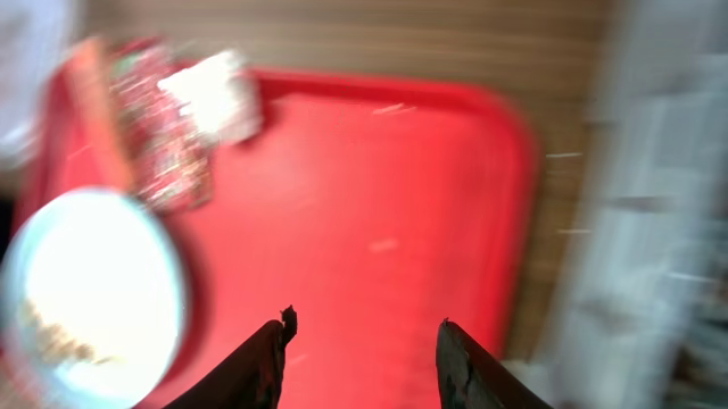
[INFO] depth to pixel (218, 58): 26.6 centimeters.
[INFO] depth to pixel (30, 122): 33.9 centimeters.
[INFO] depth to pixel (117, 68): 28.3 centimeters.
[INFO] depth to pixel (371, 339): 25.7 centimeters.
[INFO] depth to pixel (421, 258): 25.0 centimeters.
